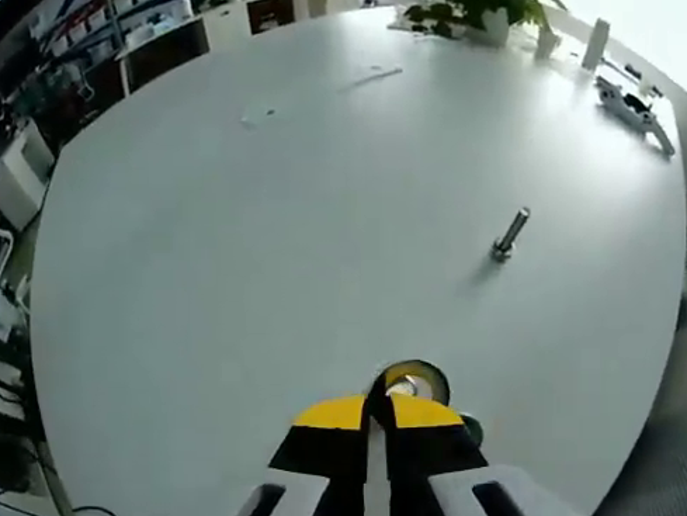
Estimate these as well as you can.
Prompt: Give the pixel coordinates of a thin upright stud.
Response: x=510, y=232

